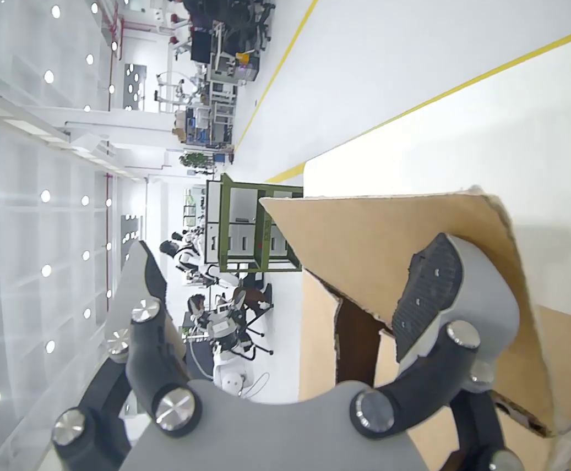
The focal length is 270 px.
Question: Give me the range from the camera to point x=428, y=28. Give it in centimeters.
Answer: The depth is 109.0cm.

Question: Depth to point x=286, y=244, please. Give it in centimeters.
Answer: Maybe 224.1cm.

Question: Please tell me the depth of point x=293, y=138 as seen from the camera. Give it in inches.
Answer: Point x=293, y=138 sits about 104.4in away.

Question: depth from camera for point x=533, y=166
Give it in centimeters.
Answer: 23.0cm from the camera.

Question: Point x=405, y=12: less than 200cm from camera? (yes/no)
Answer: Yes.

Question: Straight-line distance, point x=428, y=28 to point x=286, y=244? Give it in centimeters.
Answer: My estimate is 166.4cm.

